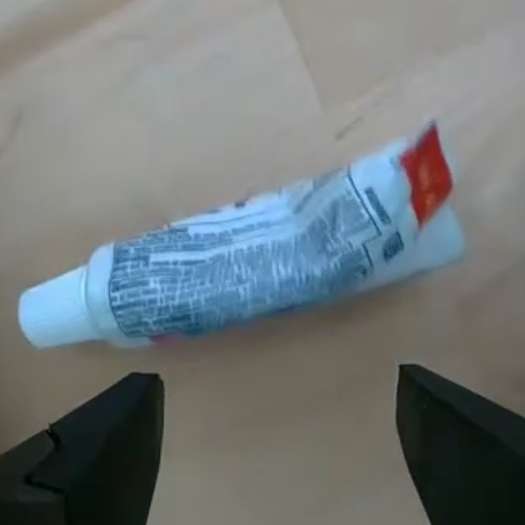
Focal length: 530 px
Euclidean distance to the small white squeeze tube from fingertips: 0.03 metres
